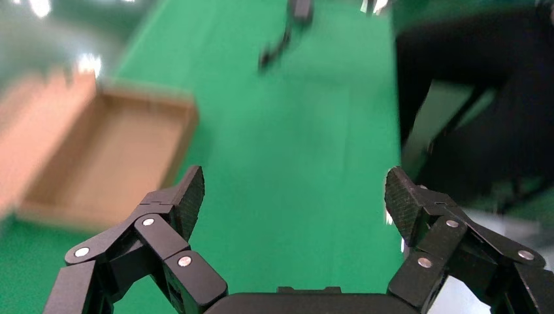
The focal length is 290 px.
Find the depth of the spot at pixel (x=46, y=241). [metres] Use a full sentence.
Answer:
The range from the camera to the spot at pixel (x=46, y=241) is 0.408m.
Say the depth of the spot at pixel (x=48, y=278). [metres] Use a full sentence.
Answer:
In this image, the depth of the spot at pixel (x=48, y=278) is roughly 0.386m.
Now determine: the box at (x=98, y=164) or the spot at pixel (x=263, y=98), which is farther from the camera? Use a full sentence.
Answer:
Out of the box at (x=98, y=164) and the spot at pixel (x=263, y=98), the one further from the camera is the spot at pixel (x=263, y=98).
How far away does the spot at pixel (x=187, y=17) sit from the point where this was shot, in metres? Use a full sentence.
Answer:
Along the camera's viewing axis, the spot at pixel (x=187, y=17) is 0.653m out.
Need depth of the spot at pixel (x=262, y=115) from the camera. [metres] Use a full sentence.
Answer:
The camera sees the spot at pixel (x=262, y=115) at a depth of 0.532m.
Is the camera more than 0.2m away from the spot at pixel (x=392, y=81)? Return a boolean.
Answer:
true
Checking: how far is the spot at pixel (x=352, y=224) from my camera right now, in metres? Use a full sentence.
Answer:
Relative to the camera, the spot at pixel (x=352, y=224) sits at a depth of 0.441m.
